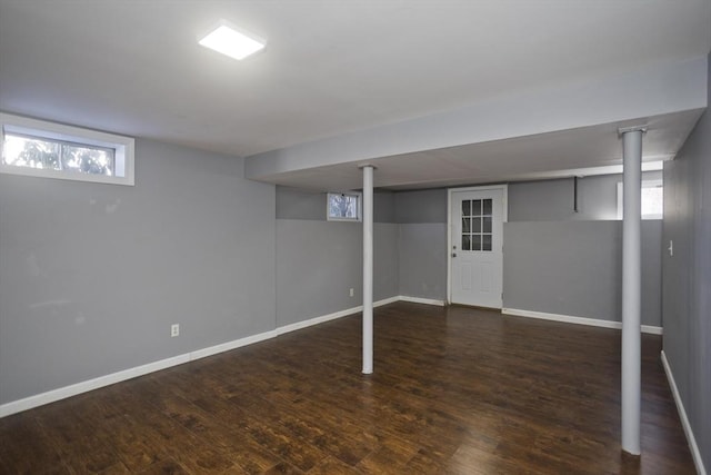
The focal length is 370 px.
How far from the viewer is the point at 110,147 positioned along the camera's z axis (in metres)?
3.42

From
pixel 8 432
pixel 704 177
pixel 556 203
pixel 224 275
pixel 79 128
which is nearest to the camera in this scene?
pixel 704 177

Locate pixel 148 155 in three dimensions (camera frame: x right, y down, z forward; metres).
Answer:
(-2.03, -0.80, 3.59)

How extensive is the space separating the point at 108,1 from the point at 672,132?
326 centimetres

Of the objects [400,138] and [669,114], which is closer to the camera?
[669,114]

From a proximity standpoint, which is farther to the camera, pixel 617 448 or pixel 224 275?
pixel 224 275

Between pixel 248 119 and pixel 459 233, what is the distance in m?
4.71

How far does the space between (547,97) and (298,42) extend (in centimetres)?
167

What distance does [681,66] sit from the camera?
2.02 metres

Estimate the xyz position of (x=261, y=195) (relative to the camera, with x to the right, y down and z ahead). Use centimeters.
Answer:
(-119, -54, 466)

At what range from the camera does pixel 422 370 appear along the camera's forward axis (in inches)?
143

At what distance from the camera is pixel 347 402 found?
9.78 ft

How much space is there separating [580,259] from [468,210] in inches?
76.5

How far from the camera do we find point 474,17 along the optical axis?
5.21 feet

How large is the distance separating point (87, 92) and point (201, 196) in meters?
1.69

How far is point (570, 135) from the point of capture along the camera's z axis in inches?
99.0

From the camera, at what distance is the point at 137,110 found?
9.03ft

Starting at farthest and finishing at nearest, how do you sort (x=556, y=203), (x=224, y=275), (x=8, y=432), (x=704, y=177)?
(x=556, y=203) → (x=224, y=275) → (x=8, y=432) → (x=704, y=177)

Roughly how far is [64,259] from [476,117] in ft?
11.5

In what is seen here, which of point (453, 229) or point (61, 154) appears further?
point (453, 229)

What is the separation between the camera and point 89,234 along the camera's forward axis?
320 cm

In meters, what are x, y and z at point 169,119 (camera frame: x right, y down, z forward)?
(-1.51, -0.95, 2.97)

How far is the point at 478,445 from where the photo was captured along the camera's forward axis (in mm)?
2371
